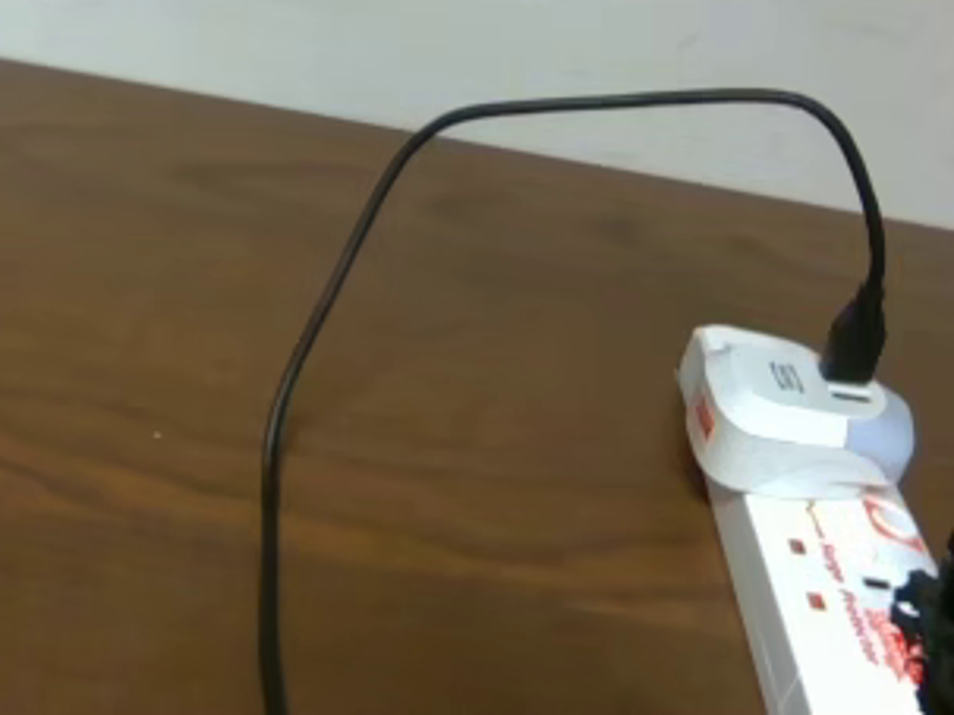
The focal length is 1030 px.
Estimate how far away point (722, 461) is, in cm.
34.1
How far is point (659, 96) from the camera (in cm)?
59.6
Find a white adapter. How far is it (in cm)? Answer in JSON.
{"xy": [810, 439], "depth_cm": 33.1}
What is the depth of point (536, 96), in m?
0.61
